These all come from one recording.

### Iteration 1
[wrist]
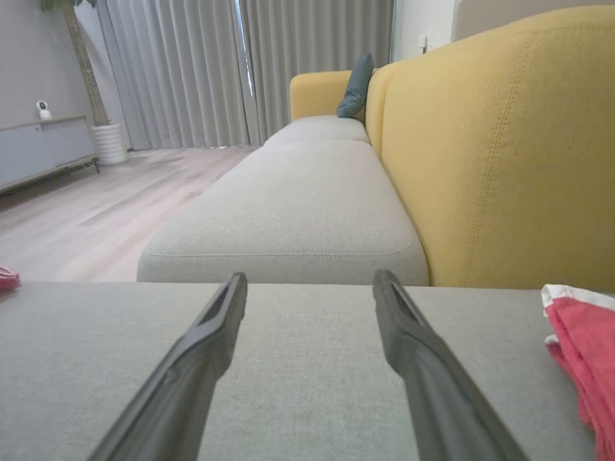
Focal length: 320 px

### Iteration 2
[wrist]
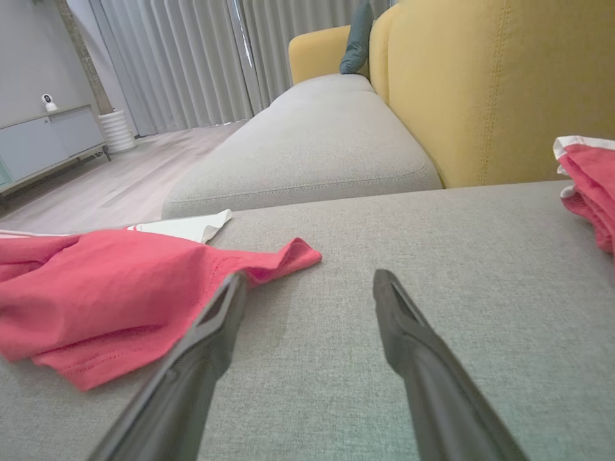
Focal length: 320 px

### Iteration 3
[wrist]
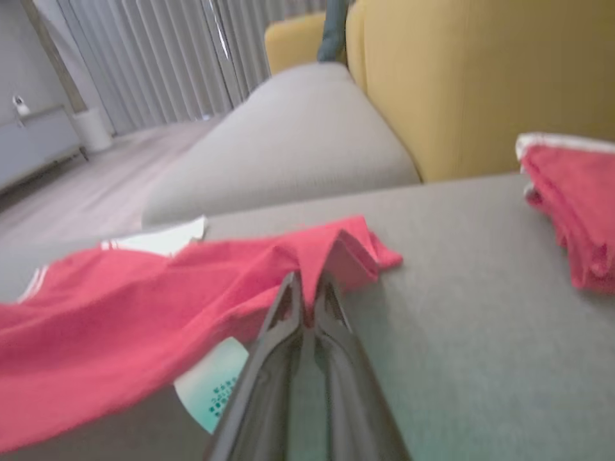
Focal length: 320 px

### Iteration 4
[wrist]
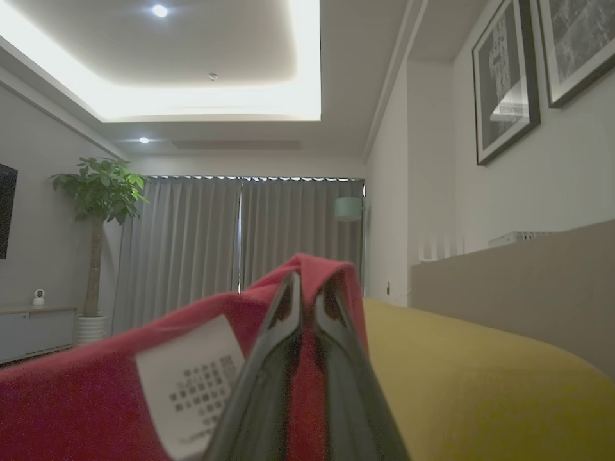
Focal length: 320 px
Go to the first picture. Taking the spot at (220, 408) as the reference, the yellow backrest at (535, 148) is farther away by 7 inches.
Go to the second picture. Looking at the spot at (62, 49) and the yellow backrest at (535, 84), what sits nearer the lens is the yellow backrest at (535, 84).
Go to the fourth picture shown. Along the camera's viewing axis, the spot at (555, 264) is 25 inches out.
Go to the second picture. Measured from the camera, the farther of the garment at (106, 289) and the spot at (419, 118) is the spot at (419, 118).
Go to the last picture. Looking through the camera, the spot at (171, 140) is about 154 inches away.
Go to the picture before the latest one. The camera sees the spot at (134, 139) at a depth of 133 inches.
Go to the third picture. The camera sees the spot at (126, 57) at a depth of 135 inches.
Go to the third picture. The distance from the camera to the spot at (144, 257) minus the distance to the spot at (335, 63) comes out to -76 inches.
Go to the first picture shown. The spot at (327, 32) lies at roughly 129 inches from the camera.
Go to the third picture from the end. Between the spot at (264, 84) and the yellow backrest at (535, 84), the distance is 139 inches.
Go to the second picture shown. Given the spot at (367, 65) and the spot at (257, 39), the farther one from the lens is the spot at (257, 39).
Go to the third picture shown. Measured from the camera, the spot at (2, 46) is 99 inches away.
